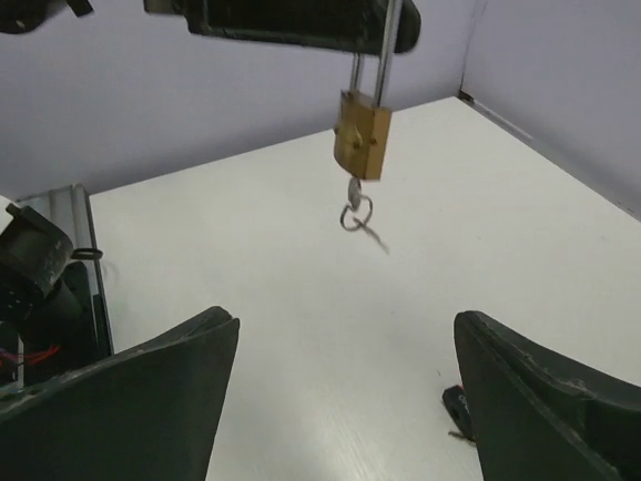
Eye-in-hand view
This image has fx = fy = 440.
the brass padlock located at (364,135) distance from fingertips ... 0.064 m.
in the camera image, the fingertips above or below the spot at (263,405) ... Above.
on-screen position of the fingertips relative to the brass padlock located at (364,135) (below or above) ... Below.
